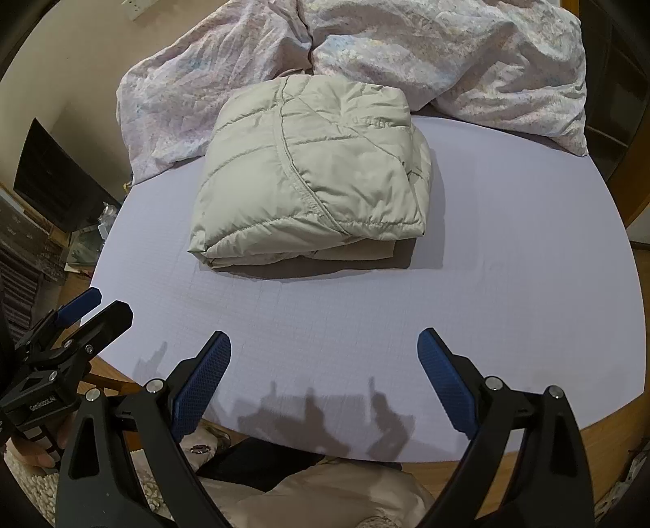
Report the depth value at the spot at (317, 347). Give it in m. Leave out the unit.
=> 0.264
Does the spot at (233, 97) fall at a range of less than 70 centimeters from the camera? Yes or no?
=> yes
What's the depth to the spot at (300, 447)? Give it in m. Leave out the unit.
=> 0.219
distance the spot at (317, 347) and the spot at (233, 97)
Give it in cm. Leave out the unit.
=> 40.9
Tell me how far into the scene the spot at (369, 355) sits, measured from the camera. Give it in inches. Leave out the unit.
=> 9.8
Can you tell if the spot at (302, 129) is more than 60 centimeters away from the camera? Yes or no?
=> no
